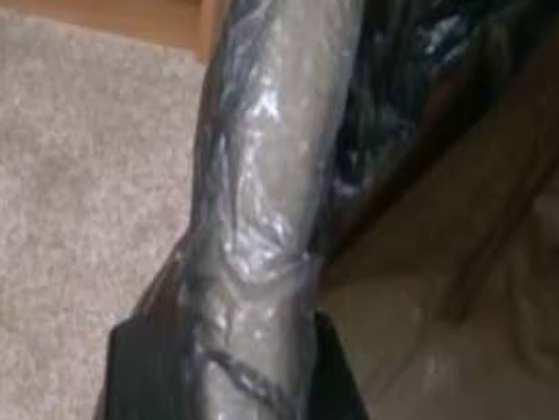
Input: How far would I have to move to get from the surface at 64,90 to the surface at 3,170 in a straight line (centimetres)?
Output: ~11.2 cm.
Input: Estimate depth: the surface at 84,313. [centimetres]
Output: ~50.7 cm.
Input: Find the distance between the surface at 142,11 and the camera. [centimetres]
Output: ~74.6 cm.
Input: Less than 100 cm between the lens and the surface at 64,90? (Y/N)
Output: Y.
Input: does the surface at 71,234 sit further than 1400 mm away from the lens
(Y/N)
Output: N.
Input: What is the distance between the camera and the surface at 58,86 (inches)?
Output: ~26.4 in.
